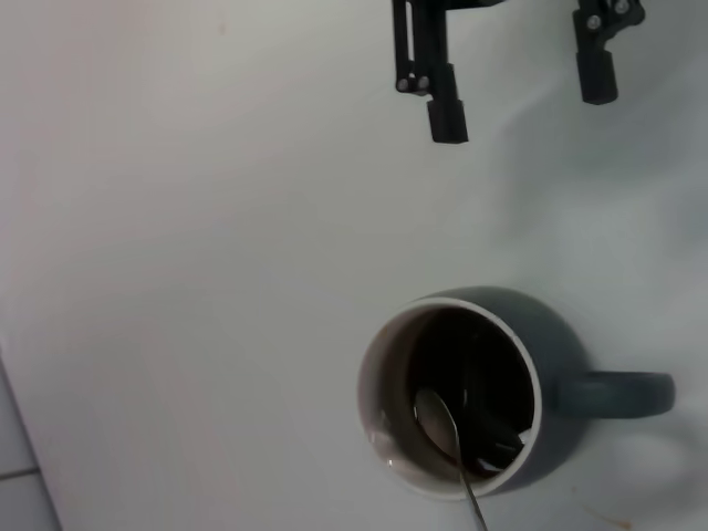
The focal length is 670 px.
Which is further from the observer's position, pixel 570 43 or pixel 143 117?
pixel 143 117

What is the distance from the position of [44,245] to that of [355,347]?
0.923 ft

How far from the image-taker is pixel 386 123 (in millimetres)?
383

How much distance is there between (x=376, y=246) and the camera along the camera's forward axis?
14.96 inches

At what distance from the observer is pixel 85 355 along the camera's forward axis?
489mm

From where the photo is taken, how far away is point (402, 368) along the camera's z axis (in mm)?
316

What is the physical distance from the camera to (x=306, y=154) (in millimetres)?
408

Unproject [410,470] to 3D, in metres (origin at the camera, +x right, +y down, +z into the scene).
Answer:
(0.027, 0.085, 0.283)

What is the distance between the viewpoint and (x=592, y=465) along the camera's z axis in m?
0.316

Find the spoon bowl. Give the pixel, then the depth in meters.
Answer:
(437, 415), 0.330 meters

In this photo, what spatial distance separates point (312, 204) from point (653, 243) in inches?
7.38

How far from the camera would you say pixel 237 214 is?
431 millimetres

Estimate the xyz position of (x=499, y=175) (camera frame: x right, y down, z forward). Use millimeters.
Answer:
(79, -48, 348)

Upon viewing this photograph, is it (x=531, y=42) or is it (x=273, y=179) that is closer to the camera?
(x=531, y=42)

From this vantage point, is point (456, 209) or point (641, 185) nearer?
point (641, 185)

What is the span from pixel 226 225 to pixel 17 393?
232 millimetres

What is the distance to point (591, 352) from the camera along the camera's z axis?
32.0 centimetres

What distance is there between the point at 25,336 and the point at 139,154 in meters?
0.173
